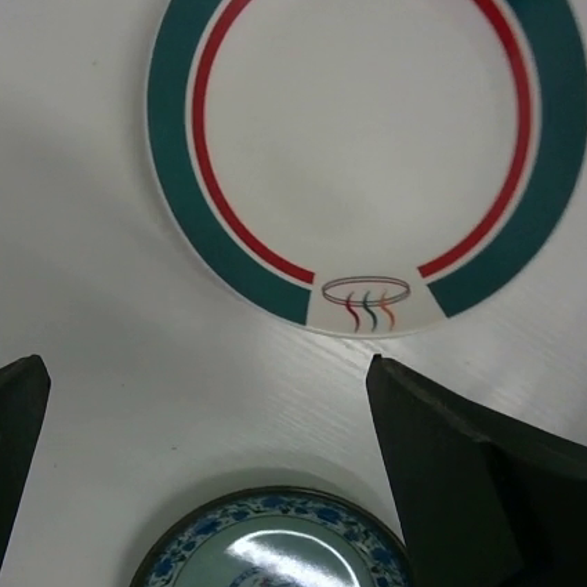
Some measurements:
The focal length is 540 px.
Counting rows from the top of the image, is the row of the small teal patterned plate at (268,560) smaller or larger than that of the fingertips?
The row number is larger for the small teal patterned plate at (268,560).

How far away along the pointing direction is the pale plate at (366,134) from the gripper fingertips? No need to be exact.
I'd say 14 centimeters.

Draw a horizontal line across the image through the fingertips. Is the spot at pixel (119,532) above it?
No.

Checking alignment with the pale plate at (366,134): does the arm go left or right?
Right, judging by the image.

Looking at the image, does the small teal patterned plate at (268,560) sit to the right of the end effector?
Yes.

